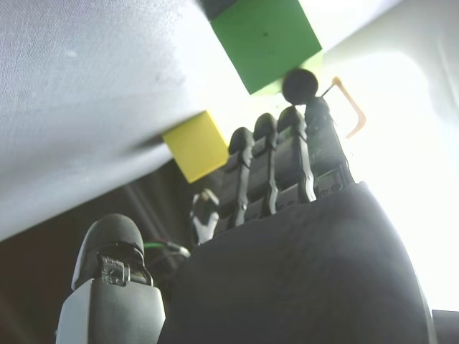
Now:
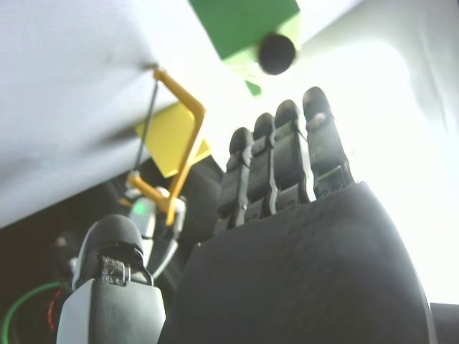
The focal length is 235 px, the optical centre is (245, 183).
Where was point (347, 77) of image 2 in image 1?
[365, 86]
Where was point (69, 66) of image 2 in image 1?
[124, 85]
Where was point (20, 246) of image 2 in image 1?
[46, 245]
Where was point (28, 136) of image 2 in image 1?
[74, 144]
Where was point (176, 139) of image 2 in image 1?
[200, 146]
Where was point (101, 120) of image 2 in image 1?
[136, 129]
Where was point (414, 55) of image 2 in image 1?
[432, 65]
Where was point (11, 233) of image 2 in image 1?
[38, 231]
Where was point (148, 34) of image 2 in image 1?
[191, 55]
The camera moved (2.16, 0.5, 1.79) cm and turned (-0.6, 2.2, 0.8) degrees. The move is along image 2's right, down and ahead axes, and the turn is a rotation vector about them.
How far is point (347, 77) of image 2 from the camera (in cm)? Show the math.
Same point in image 1: (365, 86)
Lens distortion: small
Corrected for the turn = (365, 86) rotated by (0.6, -2.2, -0.8) degrees = (353, 83)
Parallax in x = 353 - 347 = 6 px, too small to triangulate
Depth ≈ 54.1 cm
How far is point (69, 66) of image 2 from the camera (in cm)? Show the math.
Same point in image 1: (124, 85)
Lens distortion: small
Corrected for the turn = (124, 85) rotated by (0.6, -2.2, -0.8) degrees = (110, 82)
Parallax in x = 110 - 69 = 41 px
Pixels from centre = 110 - 245 = -135 px
Depth = (focal length × move right - pixels from centre × move ahead) / parallax = (235 × 2.16 - (-135) × 1.79) / 41 = (507.6 - (-241.65)) / 41 = 749.25 / 41 = 18.3 cm
